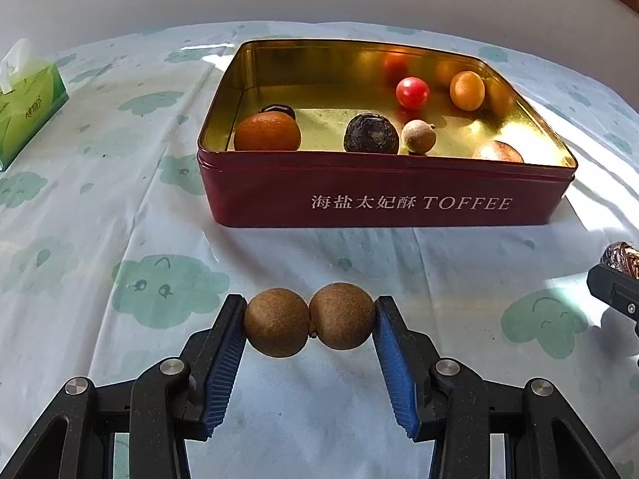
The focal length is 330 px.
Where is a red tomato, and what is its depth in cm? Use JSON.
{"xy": [413, 93], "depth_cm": 26.4}
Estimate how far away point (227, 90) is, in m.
0.22
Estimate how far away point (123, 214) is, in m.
0.19
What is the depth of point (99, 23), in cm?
54.1
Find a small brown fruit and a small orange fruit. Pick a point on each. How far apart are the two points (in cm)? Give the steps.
Small brown fruit: pixel (278, 315), depth ~ 10.4 cm
Small orange fruit: pixel (467, 86), depth ~ 27.0 cm
Offset across the image ~ 22.2 cm
Depth offset = 27.0 - 10.4 = 16.6 cm
Straight-line distance = sqrt(offset across the image**2 + depth offset**2) = sqrt(22.2**2 + 16.6**2) = 27.7 cm
